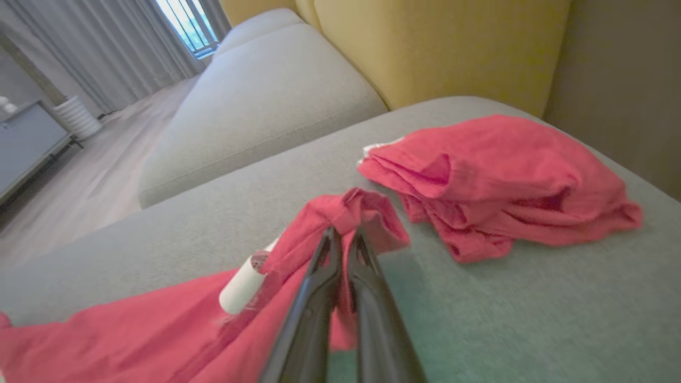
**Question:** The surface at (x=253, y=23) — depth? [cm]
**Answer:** 164.8 cm

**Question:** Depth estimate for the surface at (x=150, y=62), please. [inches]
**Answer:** 114.6 in

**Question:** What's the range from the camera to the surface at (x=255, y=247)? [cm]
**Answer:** 23.2 cm

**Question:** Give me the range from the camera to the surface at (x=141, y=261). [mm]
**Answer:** 264 mm

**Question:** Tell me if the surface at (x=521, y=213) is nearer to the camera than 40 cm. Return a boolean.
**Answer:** true

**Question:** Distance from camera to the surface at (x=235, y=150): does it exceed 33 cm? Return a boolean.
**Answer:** true

